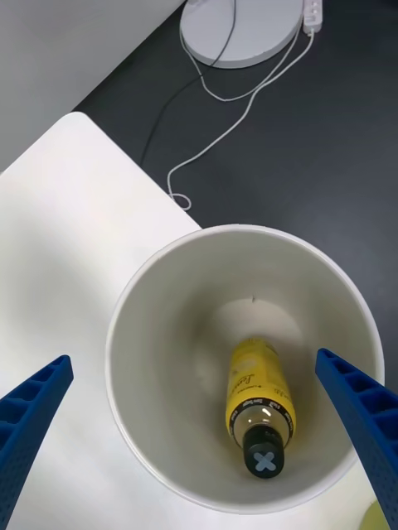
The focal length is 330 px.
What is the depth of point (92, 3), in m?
1.355
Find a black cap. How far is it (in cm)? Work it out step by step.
Pixel: (263, 451)
Edge pixels: (244, 451), (283, 451)
Apparent span = 283 - 244 = 39 px
Real span ~ 2.9 cm
Depth = focal length * real span / apparent span = 330 * 2.9 / 39 = 24.5 cm
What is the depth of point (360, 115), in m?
1.314
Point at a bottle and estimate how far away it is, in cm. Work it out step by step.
Pixel: (260, 411)
Edge pixels: (225, 417), (290, 399)
Apparent span = sqrt((290 - 225)**2 + (417 - 399)**2) = 67 px
Real span ~ 6.0 cm
Depth = focal length * real span / apparent span = 330 * 6.0 / 67 = 29.6 cm
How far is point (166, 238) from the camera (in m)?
0.535
